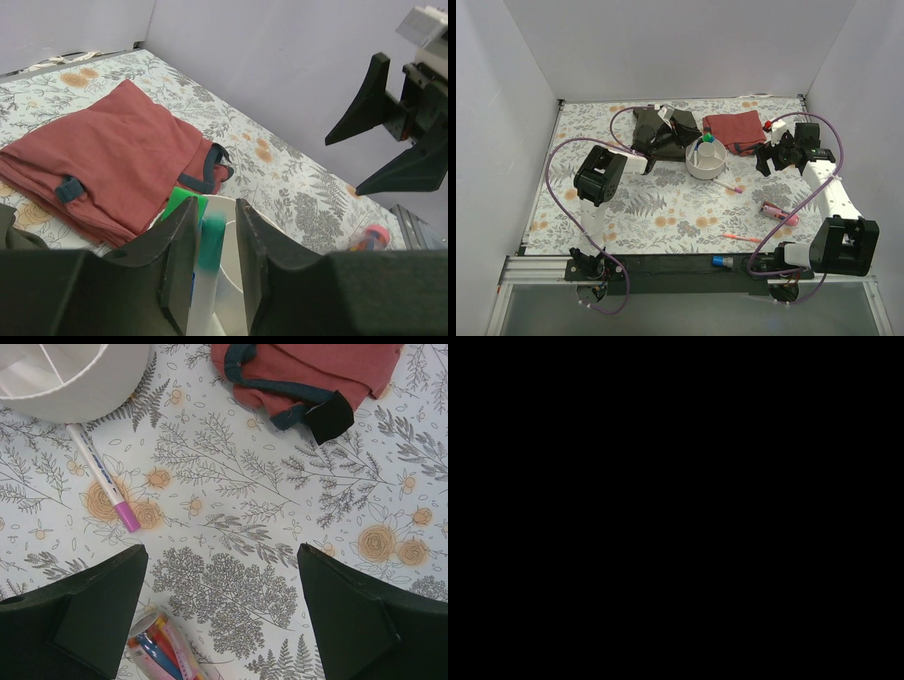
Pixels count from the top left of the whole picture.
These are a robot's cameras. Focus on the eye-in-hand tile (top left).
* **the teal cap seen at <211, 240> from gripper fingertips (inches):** 0.9
